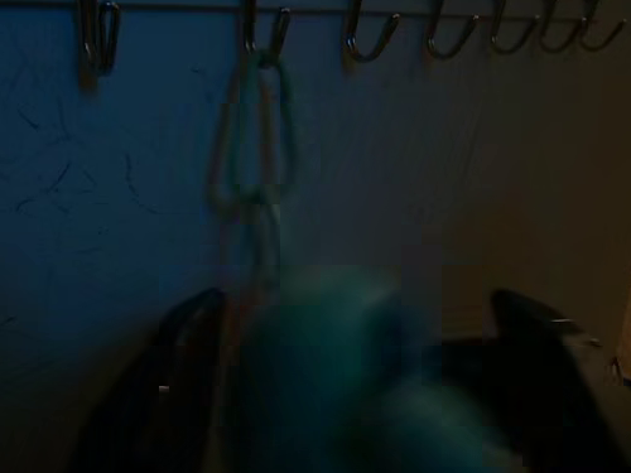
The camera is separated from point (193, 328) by 9.1 cm.
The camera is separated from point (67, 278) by 11.6 cm.
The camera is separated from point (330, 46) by 14.3 cm.
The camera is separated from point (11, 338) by 11.1 cm.
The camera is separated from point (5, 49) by 9.5 cm.
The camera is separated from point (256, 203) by 14.2 cm.
